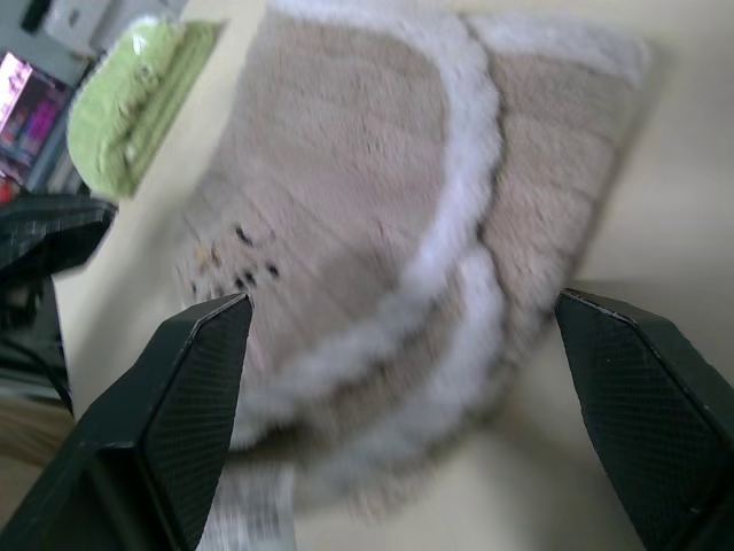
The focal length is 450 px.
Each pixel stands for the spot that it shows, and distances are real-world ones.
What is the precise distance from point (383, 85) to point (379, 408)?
0.310 ft

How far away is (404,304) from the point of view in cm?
11.0

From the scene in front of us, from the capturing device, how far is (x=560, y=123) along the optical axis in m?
0.100

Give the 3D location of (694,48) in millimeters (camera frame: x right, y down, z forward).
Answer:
(69, -47, 92)

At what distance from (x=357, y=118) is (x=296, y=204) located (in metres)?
0.035

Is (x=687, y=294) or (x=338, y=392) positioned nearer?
(x=687, y=294)

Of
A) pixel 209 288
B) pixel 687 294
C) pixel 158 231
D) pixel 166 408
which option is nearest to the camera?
pixel 166 408

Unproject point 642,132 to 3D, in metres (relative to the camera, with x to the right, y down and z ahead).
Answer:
(0.059, -0.030, 0.094)

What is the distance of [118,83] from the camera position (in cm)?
37.8

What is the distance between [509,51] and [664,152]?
44 mm

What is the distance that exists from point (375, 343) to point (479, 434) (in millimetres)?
32

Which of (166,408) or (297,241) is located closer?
(166,408)

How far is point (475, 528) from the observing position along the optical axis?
0.093 meters

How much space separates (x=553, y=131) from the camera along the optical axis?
10.1cm

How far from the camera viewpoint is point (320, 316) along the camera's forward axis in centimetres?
12.8

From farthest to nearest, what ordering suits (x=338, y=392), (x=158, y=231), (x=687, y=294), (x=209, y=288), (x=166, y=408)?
(x=158, y=231), (x=209, y=288), (x=338, y=392), (x=687, y=294), (x=166, y=408)

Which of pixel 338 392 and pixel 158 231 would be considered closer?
pixel 338 392

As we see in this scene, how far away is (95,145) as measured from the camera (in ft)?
1.221

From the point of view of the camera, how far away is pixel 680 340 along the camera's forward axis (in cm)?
6.8

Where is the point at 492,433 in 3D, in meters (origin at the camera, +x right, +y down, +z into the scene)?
(0.028, 0.034, 0.096)

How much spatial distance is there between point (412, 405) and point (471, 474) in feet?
0.063

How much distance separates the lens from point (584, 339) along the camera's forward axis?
0.274 ft

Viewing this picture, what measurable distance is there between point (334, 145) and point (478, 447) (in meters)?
0.100
